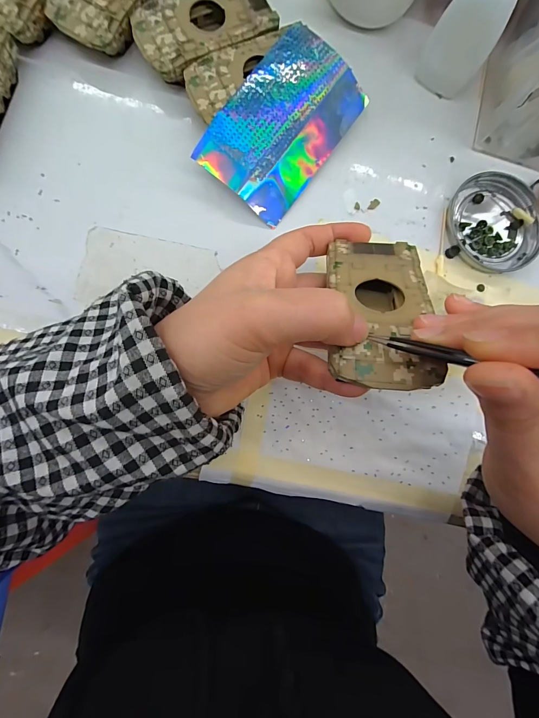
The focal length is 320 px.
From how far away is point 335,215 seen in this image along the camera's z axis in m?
0.246

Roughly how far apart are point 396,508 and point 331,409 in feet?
0.283

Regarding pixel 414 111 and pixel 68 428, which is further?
pixel 414 111

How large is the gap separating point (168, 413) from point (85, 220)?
0.180 meters

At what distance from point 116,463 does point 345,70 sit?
0.293 m

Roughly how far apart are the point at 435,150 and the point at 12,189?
1.051 ft

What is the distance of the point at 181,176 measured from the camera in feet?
0.779

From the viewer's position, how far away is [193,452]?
142mm

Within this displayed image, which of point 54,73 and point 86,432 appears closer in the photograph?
point 86,432

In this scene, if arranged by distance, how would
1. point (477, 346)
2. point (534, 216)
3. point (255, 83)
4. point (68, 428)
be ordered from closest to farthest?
point (477, 346)
point (68, 428)
point (255, 83)
point (534, 216)

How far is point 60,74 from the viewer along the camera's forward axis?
234 millimetres

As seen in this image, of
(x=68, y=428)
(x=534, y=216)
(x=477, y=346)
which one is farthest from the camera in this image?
(x=534, y=216)

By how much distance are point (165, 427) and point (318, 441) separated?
129 millimetres

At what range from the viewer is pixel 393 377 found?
0.136 m

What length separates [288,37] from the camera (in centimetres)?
22.8

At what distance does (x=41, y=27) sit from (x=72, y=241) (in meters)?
0.149

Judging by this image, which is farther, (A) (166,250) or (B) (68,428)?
(A) (166,250)

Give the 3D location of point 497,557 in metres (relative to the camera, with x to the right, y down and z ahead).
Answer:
(0.115, 0.100, 0.162)

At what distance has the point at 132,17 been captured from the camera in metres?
0.221

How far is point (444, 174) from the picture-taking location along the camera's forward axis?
26.0cm

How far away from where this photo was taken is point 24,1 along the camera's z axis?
0.693ft

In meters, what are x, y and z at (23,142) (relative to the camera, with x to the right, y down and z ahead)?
(-0.175, -0.153, 0.228)

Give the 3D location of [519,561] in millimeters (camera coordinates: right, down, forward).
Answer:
(124, 101, 159)
